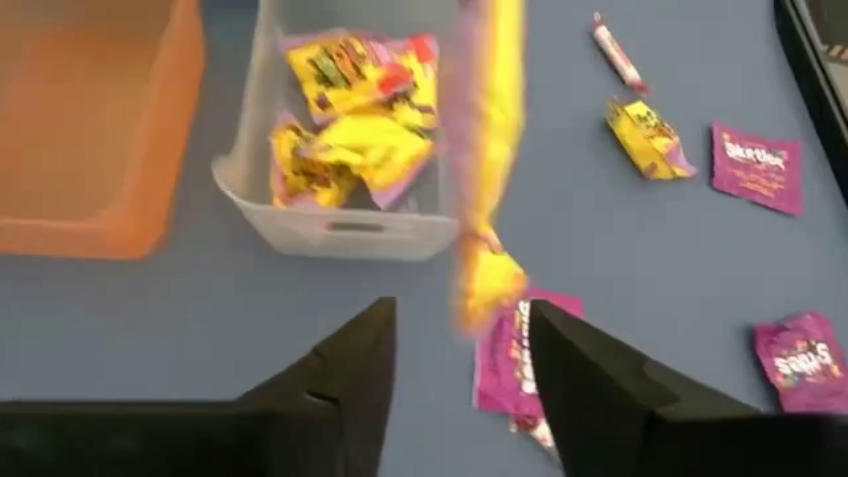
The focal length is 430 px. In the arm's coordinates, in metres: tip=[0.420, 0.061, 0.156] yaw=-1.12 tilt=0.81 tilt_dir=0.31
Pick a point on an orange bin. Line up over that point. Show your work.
Orange bin: at (101, 57)
Where the gripper would land: (405, 386)
Gap right in the picture ≈ -0.216 m
Gap up in the picture ≈ 0.207 m
Picture right, in the arm's axes = (cos(yaw), sin(yaw)) = (cos(-1.12), sin(-1.12)) = (0.436, -0.900)
Picture up, in the arm's axes = (-sin(yaw), cos(yaw)) = (0.900, 0.436)
Move = gap right · picture right + gap up · picture up = -0.216 · (0.436, -0.900) + 0.207 · (0.900, 0.436) = (0.092, 0.285) m
New position = tip + move = (0.420, 0.061) + (0.092, 0.285) = (0.512, 0.346) m
Distance to move = √(0.092² + 0.285²) = 0.299 m
Lined up before moving (within 0.02 m)? 0.299 ≥ 0.02, so no
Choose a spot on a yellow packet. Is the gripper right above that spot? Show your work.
Yellow packet: at (645, 134)
Where the gripper would land: (405, 386)
Gap right in the picture ≈ 0.183 m
Gap up in the picture ≈ 0.190 m
Picture right, in the arm's axes = (cos(yaw), sin(yaw)) = (cos(-1.12), sin(-1.12)) = (0.436, -0.900)
Picture up, in the arm's axes = (-sin(yaw), cos(yaw)) = (0.900, 0.436)
Move = gap right · picture right + gap up · picture up = 0.183 · (0.436, -0.900) + 0.190 · (0.900, 0.436) = (0.251, -0.082) m
New position = tip + move = (0.420, 0.061) + (0.251, -0.082) = (0.671, -0.021) m
Distance to move = √(0.251² + (-0.082)²) = 0.264 m
Lined up (within 0.02 m)? 0.264 ≥ 0.02, so no
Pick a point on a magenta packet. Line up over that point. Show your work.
Magenta packet: at (758, 164)
Where the gripper would land: (405, 386)
Gap right in the picture ≈ 0.309 m
Gap up in the picture ≈ 0.193 m
Picture right, in the arm's axes = (cos(yaw), sin(yaw)) = (cos(-1.12), sin(-1.12)) = (0.436, -0.900)
Picture up, in the arm's axes = (-sin(yaw), cos(yaw)) = (0.900, 0.436)
Move = gap right · picture right + gap up · picture up = 0.309 · (0.436, -0.900) + 0.193 · (0.900, 0.436) = (0.308, -0.194) m
New position = tip + move = (0.420, 0.061) + (0.308, -0.194) = (0.728, -0.133) m
Distance to move = √(0.308² + (-0.194)²) = 0.364 m
Lined up before moving (within 0.02 m)? 0.364 ≥ 0.02, so no
